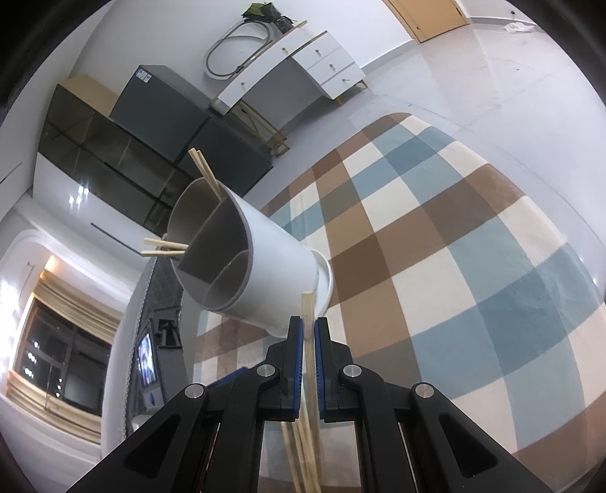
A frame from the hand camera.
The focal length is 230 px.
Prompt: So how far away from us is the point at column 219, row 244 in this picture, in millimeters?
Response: Approx. 223 mm.

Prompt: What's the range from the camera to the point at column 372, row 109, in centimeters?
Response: Approx. 114.9 cm.

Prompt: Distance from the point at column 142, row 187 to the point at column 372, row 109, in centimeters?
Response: Approx. 191.4 cm.

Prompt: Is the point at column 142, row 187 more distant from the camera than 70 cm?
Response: Yes.

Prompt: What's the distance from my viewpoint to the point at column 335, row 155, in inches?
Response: Approx. 15.9 in.

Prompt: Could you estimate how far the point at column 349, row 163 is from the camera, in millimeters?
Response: Approx. 361 mm.

